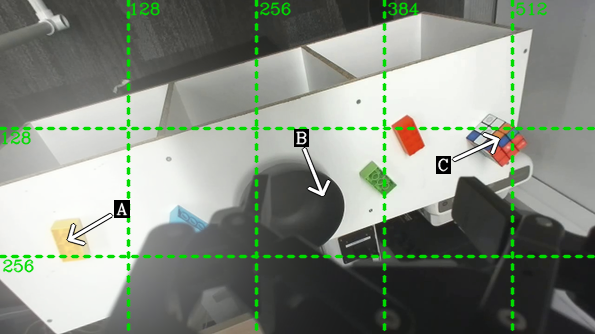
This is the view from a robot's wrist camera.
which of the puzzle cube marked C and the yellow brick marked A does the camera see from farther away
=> puzzle cube
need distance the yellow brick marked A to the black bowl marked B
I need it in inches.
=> 14.8
